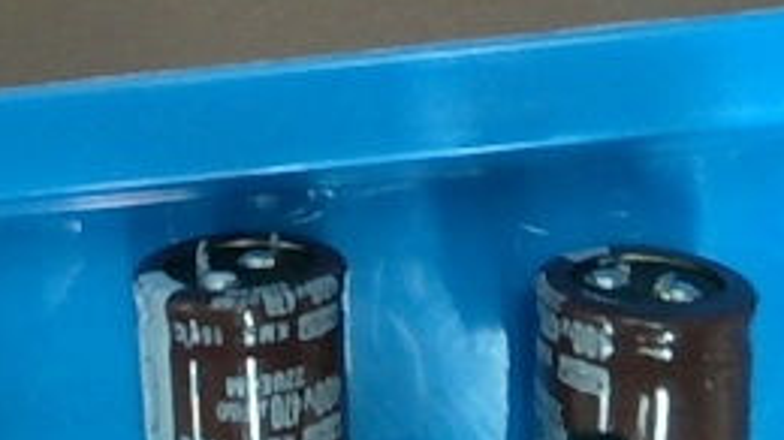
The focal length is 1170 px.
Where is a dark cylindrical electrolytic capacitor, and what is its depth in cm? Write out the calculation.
Location: (239, 311)
Edge pixels: (147, 426), (346, 423)
Apparent size = √((346 − 147)² + (426 − 423)²) = 199 px
True size ≈ 2.7 cm
Distance = focal length × true size / apparent size = 1170 × 2.7 / 199 = 15.9 cm
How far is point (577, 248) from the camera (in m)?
0.178
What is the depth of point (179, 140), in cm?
14.8
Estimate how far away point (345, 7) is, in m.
0.177
